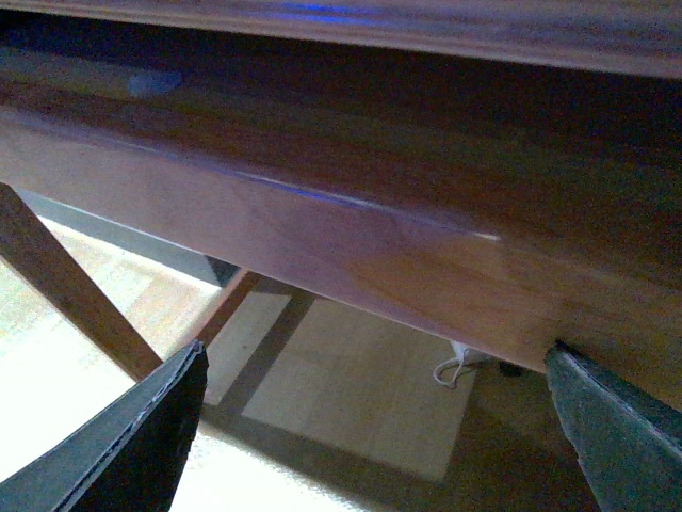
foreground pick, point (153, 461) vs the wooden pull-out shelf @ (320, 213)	point (153, 461)
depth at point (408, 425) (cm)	73.6
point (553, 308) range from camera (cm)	9.5
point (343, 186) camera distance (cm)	10.2
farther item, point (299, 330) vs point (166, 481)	point (299, 330)
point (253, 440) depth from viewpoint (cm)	74.2
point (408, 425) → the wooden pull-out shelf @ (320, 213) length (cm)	70.6
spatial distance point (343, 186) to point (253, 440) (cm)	73.7
